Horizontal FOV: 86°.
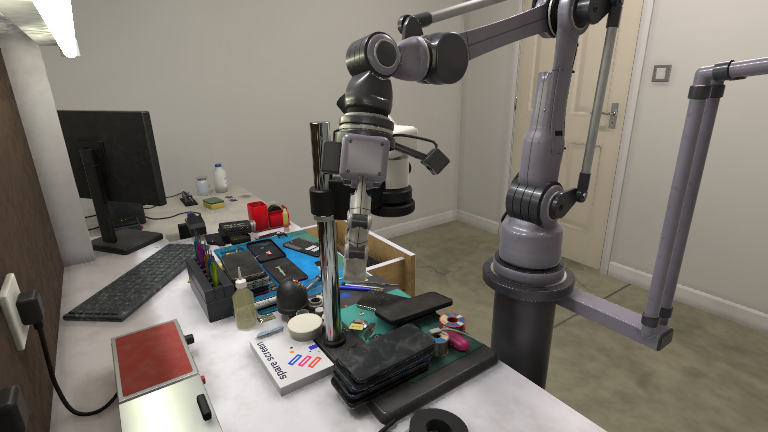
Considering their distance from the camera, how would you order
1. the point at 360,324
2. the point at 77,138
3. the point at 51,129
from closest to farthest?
the point at 360,324
the point at 51,129
the point at 77,138

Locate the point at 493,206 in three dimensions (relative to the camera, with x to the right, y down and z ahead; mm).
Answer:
(900, -78, 3413)

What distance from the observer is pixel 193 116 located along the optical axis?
7.697ft

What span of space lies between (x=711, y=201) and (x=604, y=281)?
741 millimetres

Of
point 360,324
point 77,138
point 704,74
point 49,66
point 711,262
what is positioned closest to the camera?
point 704,74

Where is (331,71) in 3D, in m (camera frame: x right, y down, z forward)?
(-0.348, -0.957, 2.750)

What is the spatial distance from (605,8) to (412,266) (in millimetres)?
832

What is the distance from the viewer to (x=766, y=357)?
191.0 cm

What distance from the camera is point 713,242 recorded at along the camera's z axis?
2199mm

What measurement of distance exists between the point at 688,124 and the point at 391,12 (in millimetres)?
2714

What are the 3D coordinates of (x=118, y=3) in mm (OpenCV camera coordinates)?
(-1297, -1038, 2030)

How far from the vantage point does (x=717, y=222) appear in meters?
2.17

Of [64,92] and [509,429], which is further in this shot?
[64,92]

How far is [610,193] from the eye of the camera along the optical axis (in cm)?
260.0

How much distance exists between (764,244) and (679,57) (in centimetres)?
102.4

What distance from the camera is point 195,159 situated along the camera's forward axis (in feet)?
7.91

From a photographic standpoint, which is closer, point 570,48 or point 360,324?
point 570,48

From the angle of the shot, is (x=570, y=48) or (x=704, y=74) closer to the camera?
(x=704, y=74)

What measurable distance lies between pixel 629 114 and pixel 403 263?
6.243ft

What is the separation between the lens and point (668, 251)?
23.11 inches

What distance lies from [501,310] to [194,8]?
2282mm

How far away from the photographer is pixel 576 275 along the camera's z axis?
2713 mm

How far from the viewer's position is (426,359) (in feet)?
2.32
